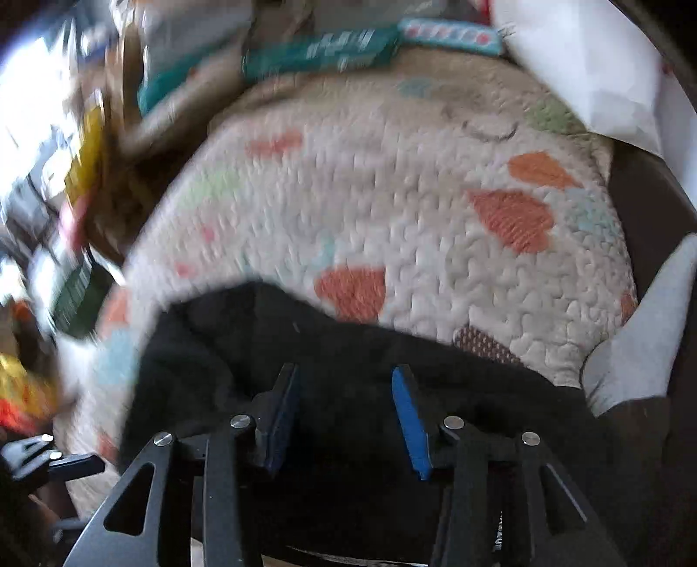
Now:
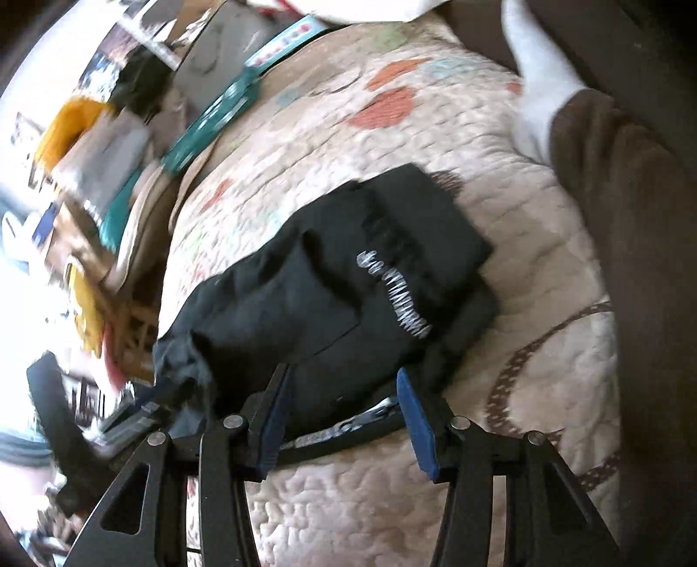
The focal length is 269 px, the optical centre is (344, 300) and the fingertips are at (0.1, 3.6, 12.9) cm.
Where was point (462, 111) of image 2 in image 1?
[576, 298]
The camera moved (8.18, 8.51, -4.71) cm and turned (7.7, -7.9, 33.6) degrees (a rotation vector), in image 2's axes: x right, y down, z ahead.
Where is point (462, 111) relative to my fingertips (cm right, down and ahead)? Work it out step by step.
Same point in image 1: (576, 298)
Lens distortion: too large to triangulate
Estimated depth ≈ 19.8 cm
Right of the camera ≈ 11.7 cm
Down from the camera ≈ -18.7 cm
From the fingertips = (right, down, depth) - fingertips = (11.7, -18.7, 19.8) - (0.1, 3.6, 12.9) = (11.6, -22.3, 6.9) cm
Would the fingertips close on that exact spot? no
